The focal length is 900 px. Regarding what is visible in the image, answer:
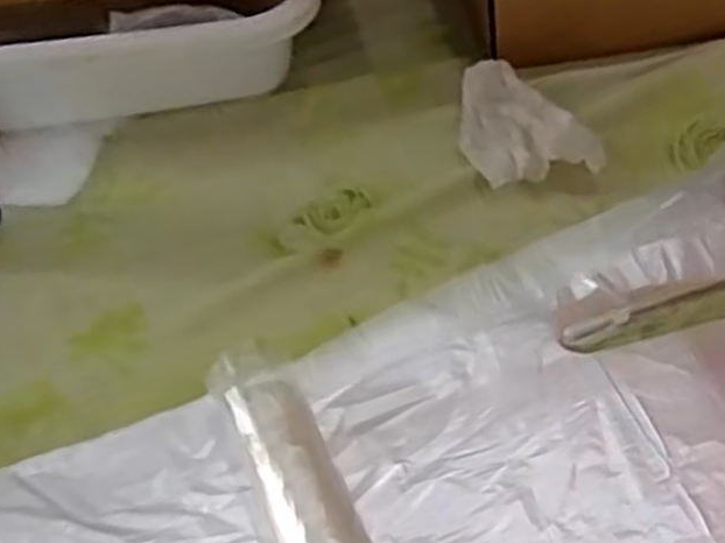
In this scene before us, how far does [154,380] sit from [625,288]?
0.294 metres

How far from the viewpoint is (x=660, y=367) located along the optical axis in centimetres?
50.9

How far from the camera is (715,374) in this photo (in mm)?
502

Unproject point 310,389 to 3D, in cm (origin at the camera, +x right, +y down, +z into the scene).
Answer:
(-2.7, 6.8, 52.9)

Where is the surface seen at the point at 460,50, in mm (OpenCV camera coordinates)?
(89, -192, 793)

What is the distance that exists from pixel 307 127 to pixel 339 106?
0.114 ft

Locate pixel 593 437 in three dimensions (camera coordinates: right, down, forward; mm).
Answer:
(129, 93, 484)

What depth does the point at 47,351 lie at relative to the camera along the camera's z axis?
0.589m

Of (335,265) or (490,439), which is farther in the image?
(335,265)

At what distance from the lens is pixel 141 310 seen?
24.03 inches

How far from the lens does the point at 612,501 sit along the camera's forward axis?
457 millimetres

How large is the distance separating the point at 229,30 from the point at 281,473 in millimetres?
374

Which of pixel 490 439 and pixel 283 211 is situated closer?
pixel 490 439

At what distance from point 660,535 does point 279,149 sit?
41.3 centimetres

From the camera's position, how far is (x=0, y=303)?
622 mm

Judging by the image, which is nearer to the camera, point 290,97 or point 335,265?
point 335,265

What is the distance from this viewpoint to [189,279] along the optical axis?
62.6cm

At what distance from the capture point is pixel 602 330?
55.3 centimetres

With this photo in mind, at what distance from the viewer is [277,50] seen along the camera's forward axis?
0.730 meters

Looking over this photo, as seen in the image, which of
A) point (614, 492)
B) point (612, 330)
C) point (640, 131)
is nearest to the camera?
point (614, 492)

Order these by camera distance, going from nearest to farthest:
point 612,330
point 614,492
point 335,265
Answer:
1. point 614,492
2. point 612,330
3. point 335,265

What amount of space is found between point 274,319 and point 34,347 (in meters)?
0.139

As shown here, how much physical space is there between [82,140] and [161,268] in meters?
0.157
